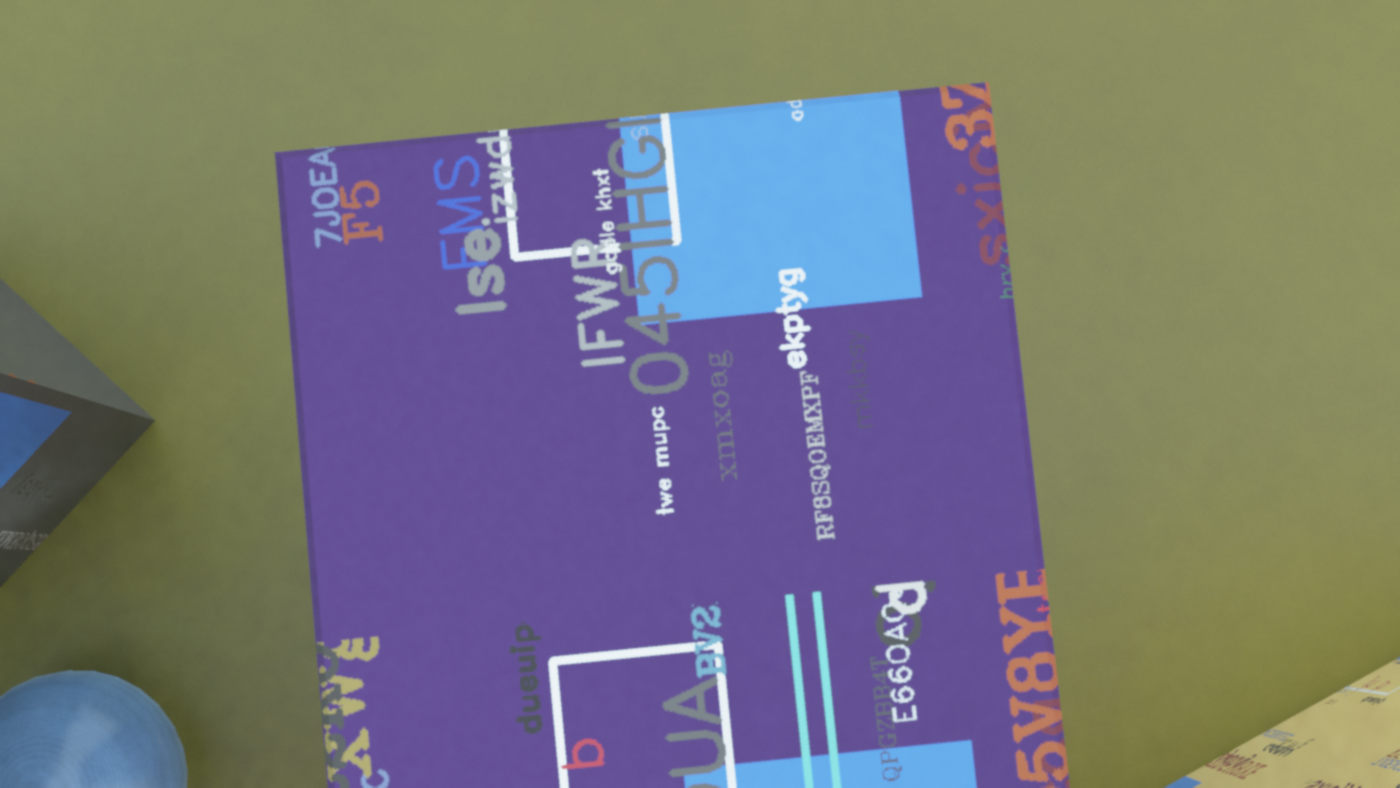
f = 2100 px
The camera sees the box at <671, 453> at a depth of 199 mm.
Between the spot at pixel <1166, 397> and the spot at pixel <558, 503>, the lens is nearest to the spot at pixel <558, 503>.
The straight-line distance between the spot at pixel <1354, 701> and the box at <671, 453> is 205 mm.
